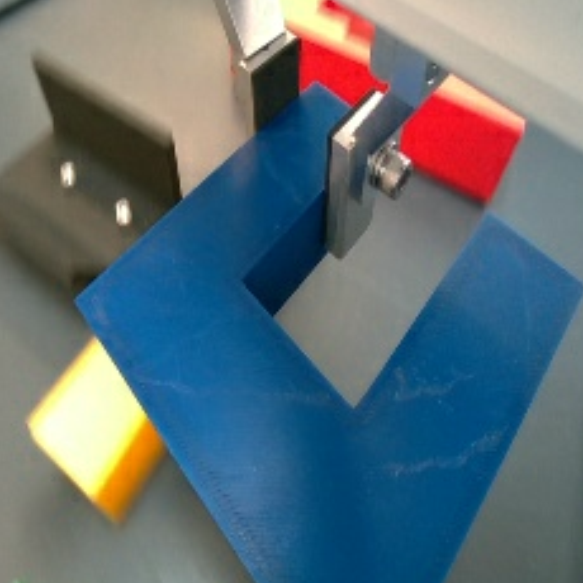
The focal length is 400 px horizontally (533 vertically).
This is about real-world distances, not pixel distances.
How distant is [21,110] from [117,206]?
0.14 metres

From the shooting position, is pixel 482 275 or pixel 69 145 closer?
pixel 482 275

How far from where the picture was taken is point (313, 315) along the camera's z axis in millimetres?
245

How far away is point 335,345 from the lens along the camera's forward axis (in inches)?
9.32

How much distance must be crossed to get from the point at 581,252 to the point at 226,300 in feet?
0.94

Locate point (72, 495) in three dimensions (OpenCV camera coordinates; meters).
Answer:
(-0.105, 0.074, 0.189)

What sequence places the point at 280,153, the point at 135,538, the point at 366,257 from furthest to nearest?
the point at 366,257, the point at 135,538, the point at 280,153

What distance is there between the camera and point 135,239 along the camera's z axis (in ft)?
0.83

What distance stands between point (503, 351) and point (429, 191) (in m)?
0.21

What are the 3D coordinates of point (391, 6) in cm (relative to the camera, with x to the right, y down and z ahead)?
(1.8, -3.8, 6.9)

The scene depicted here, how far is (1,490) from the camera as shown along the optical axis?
0.19 metres

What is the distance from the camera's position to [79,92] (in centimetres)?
25.2

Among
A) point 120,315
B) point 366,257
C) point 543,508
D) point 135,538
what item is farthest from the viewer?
point 366,257

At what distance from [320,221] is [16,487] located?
0.17 meters

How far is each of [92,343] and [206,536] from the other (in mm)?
105

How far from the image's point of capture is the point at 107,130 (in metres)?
0.26

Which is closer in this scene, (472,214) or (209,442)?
(209,442)

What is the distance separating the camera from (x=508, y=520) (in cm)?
20.0

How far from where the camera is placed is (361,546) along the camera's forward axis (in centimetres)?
9.0

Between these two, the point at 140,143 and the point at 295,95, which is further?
the point at 140,143

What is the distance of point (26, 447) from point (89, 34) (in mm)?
303

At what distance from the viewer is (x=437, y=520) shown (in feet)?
0.30

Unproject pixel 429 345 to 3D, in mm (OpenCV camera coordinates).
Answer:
(38, 11, 109)
